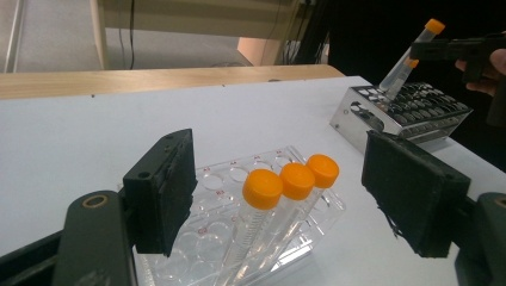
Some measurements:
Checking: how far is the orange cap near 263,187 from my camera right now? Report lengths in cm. 13.6 cm
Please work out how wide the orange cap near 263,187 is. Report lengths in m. 0.019 m
